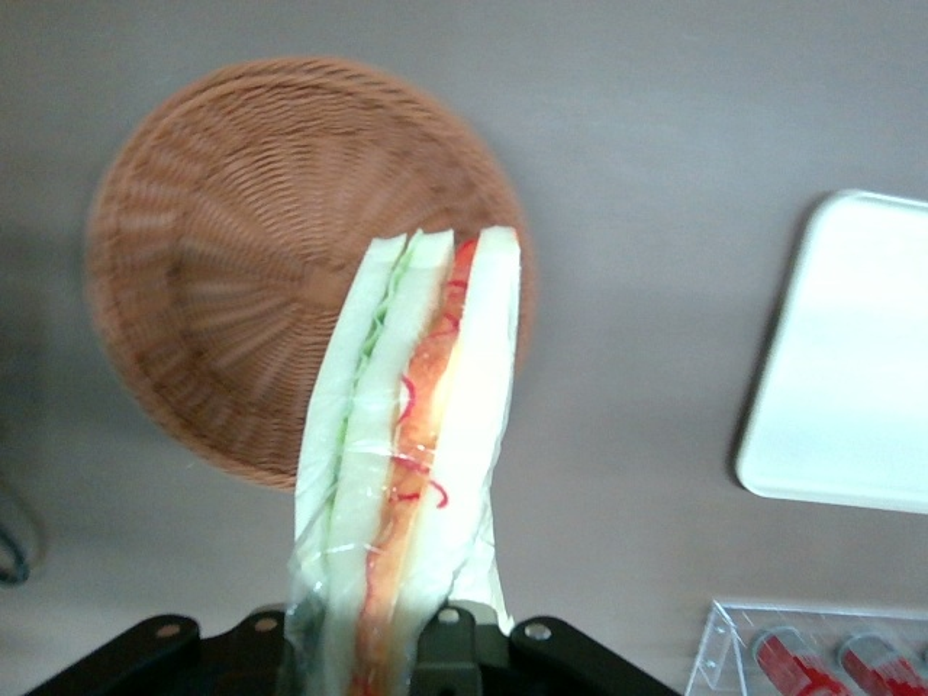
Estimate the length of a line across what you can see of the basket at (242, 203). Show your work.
Actual size: about 28.5 cm
Opposite edges: (112, 357), (487, 150)
Size in the image = sqrt((487 - 112)^2 + (357 - 150)^2) = 428 px
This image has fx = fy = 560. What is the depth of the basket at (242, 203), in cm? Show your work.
Depth = focal length * actual size / size in the image = 560 * 28.5 / 428 = 37.3 cm
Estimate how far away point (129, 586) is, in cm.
48.9
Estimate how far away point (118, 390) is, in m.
0.439
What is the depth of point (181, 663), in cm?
9.8
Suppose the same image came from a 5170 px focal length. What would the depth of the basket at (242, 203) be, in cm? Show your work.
Depth = focal length * actual size / size in the image = 5170 * 28.5 / 428 = 344.3 cm
